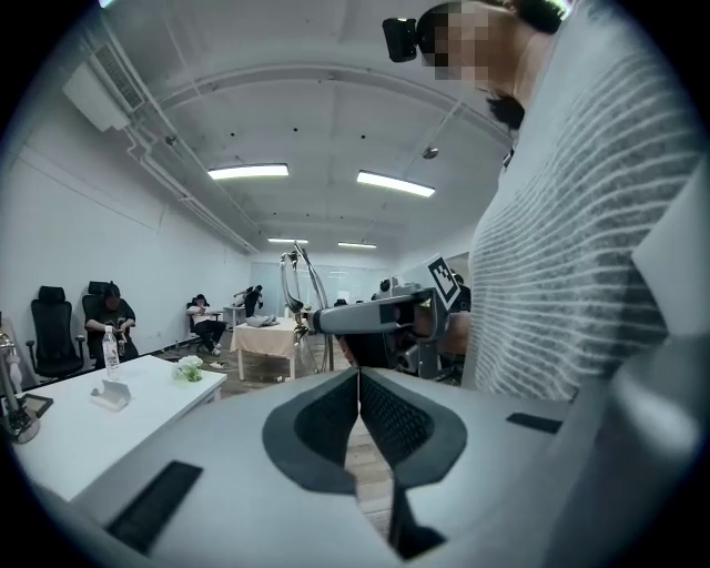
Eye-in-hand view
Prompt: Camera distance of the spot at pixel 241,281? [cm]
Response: I'd say 506.0 cm.

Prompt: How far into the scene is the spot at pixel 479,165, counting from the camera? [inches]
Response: Around 87.1 in.

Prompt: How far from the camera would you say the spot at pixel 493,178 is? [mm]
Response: Close to 2369 mm.

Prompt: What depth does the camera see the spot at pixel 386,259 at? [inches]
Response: About 238.6 in from the camera.

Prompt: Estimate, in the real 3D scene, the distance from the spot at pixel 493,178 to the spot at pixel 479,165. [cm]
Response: Roughly 47.9 cm.

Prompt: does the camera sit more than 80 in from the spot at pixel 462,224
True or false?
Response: true

